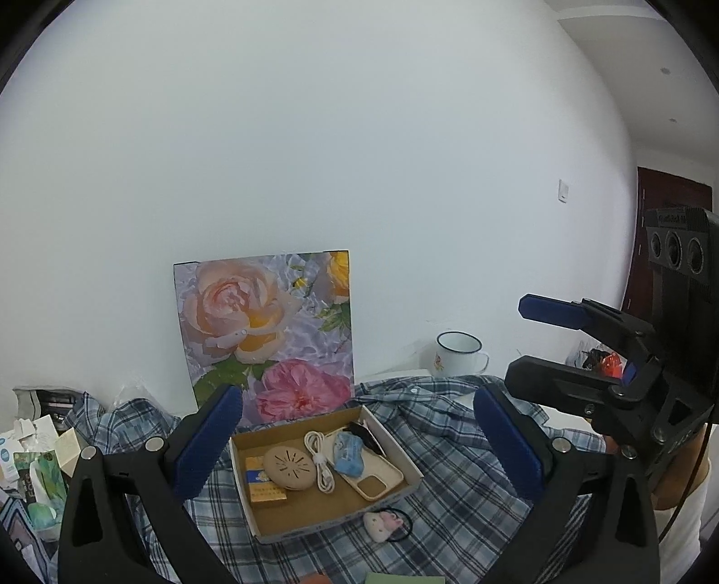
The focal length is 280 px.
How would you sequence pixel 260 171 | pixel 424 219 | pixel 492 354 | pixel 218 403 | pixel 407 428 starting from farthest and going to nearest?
pixel 492 354
pixel 424 219
pixel 407 428
pixel 260 171
pixel 218 403

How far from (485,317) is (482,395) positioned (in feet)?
2.408

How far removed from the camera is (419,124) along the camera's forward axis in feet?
1.681

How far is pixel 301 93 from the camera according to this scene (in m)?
0.393

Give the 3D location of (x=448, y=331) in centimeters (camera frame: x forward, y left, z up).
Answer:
(64.2, -21.2, -9.4)

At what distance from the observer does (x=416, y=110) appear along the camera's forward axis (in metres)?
0.501

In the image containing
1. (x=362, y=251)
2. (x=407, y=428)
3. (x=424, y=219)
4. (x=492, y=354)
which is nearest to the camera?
(x=407, y=428)

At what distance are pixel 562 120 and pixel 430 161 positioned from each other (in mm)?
869

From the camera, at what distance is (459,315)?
702 mm

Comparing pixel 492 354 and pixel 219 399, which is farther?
pixel 492 354

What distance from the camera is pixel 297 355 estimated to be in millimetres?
456

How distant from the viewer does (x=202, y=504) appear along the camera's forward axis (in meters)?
0.255

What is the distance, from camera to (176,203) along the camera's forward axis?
353 mm

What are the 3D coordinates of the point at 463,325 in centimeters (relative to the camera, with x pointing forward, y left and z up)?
(71.7, -28.1, -9.0)

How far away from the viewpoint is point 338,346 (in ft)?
1.584

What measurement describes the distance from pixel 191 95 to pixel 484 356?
776mm

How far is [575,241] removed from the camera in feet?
3.137

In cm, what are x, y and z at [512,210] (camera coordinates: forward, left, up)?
(71.0, -44.9, 24.3)

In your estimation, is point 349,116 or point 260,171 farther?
point 349,116

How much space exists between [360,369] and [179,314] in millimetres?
390

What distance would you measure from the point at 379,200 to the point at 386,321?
0.254m

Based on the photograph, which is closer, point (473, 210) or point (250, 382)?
point (250, 382)

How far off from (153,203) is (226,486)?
44.4 centimetres
